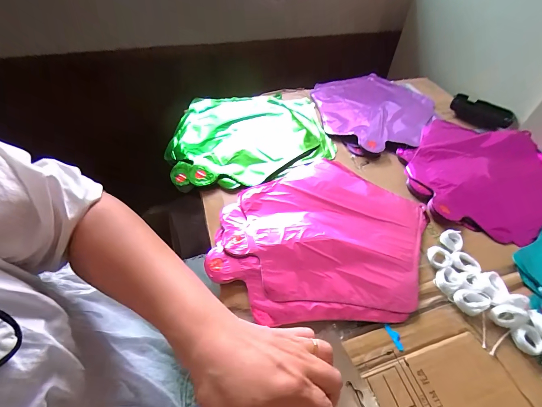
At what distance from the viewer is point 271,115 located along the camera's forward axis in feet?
1.760

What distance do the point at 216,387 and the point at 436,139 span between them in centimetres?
49.9

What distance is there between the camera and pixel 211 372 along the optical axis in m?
0.200

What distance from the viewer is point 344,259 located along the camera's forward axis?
0.334 m

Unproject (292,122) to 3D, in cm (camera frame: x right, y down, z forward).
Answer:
(4.0, -15.0, 52.1)

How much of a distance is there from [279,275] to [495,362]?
227 mm

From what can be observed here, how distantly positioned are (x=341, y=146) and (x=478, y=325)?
0.315 meters

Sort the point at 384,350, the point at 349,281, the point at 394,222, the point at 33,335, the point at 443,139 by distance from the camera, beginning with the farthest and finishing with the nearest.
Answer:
the point at 443,139, the point at 394,222, the point at 349,281, the point at 384,350, the point at 33,335

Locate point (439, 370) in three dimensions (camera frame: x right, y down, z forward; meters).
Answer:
(0.161, 0.160, 0.269)

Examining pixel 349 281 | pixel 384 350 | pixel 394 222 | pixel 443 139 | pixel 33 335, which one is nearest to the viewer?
pixel 33 335

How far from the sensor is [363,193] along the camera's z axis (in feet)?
1.325

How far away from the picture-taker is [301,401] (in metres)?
0.197

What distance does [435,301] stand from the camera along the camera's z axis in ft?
1.031

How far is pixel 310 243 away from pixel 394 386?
0.162 m

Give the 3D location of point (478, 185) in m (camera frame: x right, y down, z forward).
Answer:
(0.320, -0.027, 0.434)

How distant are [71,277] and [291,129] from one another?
0.405m

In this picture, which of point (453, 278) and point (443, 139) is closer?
point (453, 278)

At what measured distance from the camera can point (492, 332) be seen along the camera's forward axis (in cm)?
29.0

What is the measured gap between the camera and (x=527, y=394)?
0.258m

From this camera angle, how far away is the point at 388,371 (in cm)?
26.9

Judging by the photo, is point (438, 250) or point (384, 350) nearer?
point (384, 350)

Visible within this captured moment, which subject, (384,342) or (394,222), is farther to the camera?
(394,222)

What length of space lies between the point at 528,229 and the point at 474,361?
0.226m
